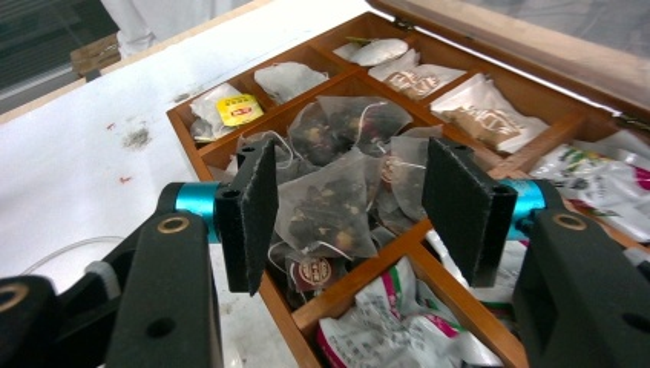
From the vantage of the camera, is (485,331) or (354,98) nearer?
(485,331)

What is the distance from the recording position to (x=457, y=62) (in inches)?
8.97

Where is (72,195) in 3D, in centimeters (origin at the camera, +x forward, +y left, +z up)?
(29.0, 22.1, -1.1)

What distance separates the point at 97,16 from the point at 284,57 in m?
2.268

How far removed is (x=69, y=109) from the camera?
1.281ft

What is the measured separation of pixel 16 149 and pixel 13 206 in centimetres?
9.9

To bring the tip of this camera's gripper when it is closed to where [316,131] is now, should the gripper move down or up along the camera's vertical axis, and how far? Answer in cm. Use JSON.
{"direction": "up", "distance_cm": 4.1}

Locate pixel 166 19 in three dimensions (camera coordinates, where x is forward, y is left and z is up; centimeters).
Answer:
(148.9, 71.3, 73.9)

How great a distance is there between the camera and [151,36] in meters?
1.497

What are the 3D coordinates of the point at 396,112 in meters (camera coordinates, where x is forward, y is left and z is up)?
(0.201, -0.043, 0.043)

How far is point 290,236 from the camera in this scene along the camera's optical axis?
15.7 cm

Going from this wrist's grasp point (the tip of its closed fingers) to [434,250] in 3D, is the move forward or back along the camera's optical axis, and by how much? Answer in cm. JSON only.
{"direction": "forward", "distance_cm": 2.9}

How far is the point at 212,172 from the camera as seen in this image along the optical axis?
205 millimetres

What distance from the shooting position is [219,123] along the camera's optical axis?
227mm

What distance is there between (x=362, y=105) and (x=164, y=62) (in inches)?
12.91

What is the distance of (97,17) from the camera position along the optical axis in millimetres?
1925

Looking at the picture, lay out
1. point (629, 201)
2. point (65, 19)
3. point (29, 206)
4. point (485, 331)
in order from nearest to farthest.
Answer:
1. point (485, 331)
2. point (629, 201)
3. point (29, 206)
4. point (65, 19)

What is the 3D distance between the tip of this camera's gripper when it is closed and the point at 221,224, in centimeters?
4.8

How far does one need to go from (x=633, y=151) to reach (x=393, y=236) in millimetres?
122

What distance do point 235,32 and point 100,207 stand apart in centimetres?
28.4

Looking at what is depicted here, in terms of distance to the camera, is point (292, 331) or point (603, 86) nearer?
point (292, 331)

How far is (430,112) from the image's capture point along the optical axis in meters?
0.195

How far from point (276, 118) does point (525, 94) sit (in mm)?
153

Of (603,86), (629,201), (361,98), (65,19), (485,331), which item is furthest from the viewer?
(65,19)

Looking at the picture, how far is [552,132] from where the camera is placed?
17.0 centimetres

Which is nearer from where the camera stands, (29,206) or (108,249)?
(108,249)

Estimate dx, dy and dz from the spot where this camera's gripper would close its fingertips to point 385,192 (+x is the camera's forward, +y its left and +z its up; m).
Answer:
(0.070, -0.024, 0.002)
